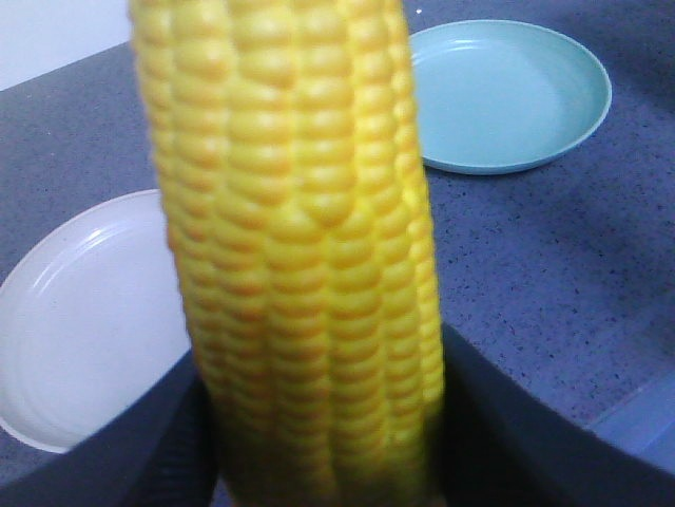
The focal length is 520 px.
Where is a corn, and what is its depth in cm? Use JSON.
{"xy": [280, 105], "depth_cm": 6.8}
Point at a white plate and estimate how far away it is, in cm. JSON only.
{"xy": [92, 322], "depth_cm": 36.0}
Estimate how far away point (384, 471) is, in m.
0.09
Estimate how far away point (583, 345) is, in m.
0.31
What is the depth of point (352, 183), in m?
0.07
